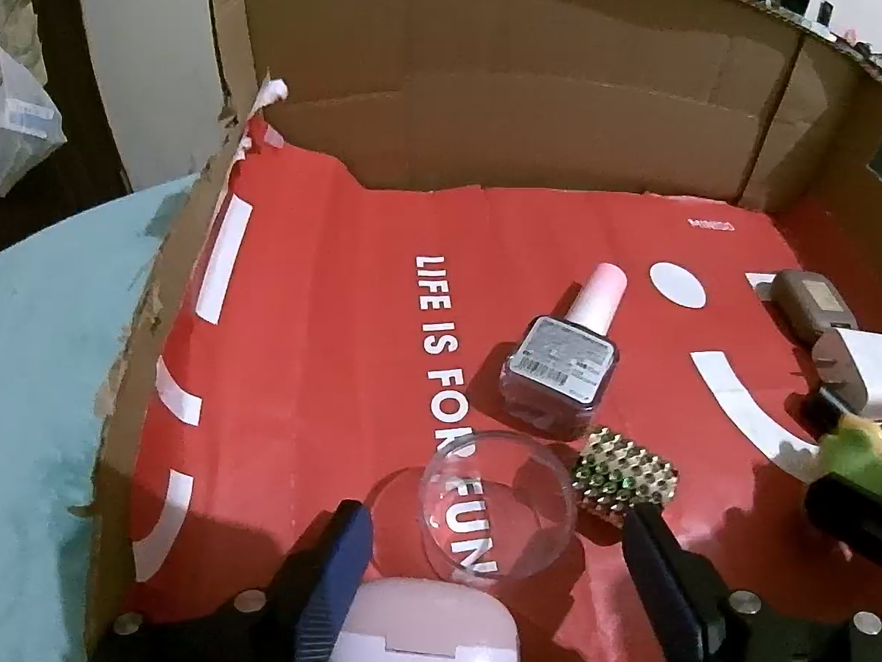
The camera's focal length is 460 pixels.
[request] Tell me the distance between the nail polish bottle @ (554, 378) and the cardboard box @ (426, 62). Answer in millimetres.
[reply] 154mm.
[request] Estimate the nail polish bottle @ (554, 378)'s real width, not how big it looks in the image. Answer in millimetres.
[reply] 32mm.
